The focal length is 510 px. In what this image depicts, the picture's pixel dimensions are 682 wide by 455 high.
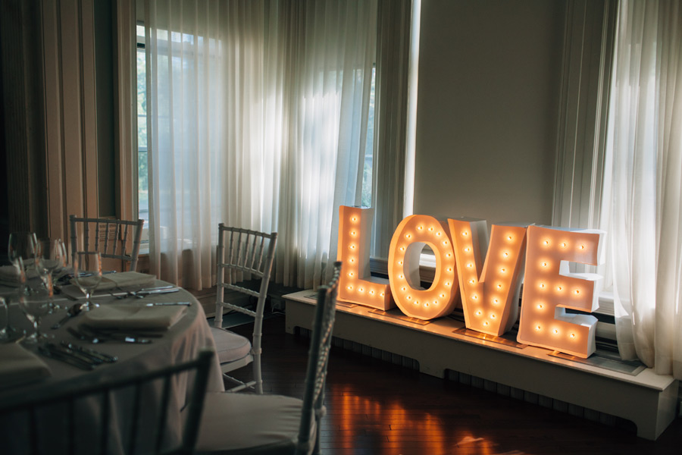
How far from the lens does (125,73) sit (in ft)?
11.5

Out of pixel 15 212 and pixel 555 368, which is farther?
pixel 15 212

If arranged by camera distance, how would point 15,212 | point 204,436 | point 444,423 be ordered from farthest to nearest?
point 15,212 → point 444,423 → point 204,436

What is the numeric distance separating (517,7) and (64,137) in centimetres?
296

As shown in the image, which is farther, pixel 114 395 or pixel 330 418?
pixel 330 418

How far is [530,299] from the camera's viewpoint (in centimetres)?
280

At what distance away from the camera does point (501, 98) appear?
3.25 meters

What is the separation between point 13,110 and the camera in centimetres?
321

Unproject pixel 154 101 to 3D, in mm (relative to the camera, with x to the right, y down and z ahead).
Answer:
(-1319, -889, 3631)

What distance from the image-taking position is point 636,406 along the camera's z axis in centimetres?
241

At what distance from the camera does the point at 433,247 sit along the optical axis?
10.5ft

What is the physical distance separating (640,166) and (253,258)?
202 cm

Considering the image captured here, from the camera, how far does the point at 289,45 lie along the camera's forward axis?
13.9ft

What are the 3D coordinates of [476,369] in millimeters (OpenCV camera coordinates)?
(769, 808, 2912)

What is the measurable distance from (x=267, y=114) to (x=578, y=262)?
273cm

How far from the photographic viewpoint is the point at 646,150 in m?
2.63

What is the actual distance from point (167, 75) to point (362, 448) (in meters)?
2.83

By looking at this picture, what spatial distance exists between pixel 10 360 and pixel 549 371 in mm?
2404

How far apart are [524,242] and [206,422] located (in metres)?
2.02

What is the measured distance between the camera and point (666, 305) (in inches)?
101

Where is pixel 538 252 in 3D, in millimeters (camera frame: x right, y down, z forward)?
(1067, 137, 2768)

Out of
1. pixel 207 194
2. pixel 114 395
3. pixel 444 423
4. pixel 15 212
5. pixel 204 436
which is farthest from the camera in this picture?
pixel 207 194

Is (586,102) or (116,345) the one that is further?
(586,102)
